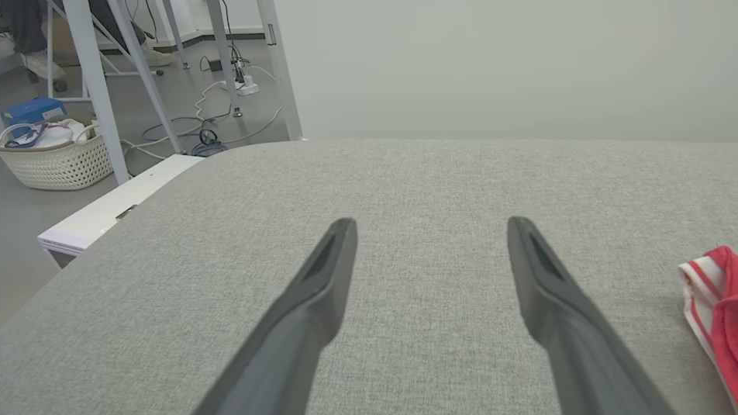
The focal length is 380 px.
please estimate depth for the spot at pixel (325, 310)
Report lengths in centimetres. 7.9 cm from the camera.
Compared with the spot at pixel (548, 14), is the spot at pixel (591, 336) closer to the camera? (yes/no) Yes
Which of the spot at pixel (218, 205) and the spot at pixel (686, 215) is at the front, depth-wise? the spot at pixel (686, 215)
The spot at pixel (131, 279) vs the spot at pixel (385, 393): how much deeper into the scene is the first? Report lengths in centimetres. The gap is 11.0 cm.
